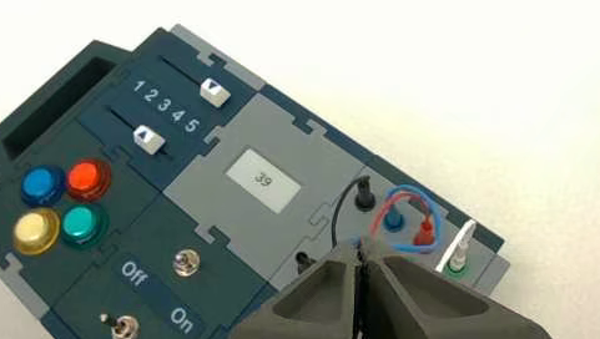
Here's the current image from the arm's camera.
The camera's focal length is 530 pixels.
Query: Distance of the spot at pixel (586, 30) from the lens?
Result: 450 millimetres
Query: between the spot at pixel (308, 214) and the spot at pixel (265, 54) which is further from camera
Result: the spot at pixel (265, 54)
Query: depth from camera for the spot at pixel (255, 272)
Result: 339 millimetres
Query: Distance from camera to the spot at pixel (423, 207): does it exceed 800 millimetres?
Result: no
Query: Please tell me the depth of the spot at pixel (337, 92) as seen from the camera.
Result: 457 millimetres
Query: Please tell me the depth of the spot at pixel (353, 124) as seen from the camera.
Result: 442 millimetres
